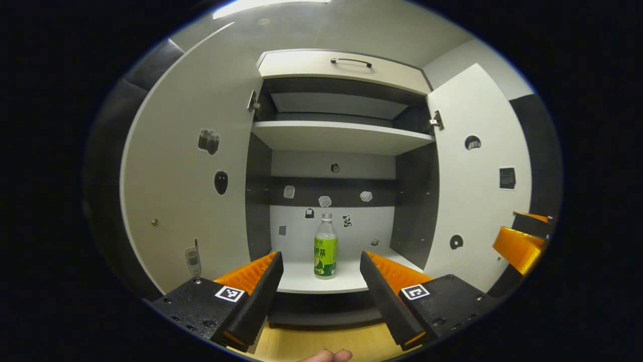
- Check the photo: how much farther is the surface at (339, 264) than the bottle at (325, 249)? Give it in inches. Leave out the unit.
= 3.7
